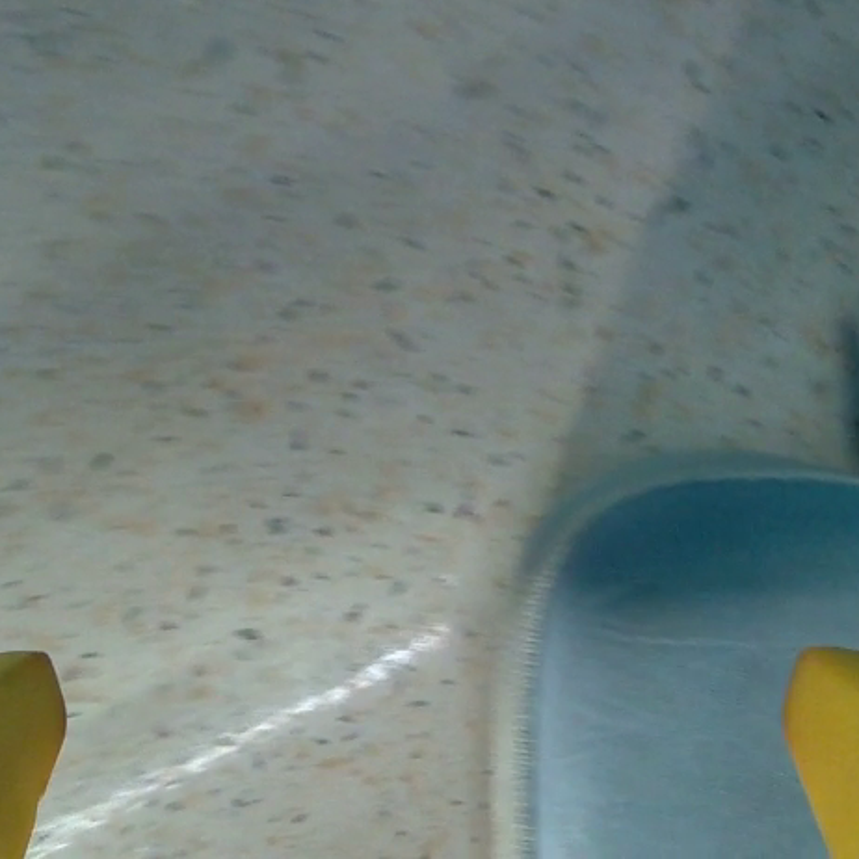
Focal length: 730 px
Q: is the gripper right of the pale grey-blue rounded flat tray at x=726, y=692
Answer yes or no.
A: no
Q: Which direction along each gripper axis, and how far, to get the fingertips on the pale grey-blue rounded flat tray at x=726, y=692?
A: right by 2.3 inches, down by 1.4 inches and forward by 1.3 inches
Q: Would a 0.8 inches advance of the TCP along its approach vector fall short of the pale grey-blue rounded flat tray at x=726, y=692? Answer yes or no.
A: yes
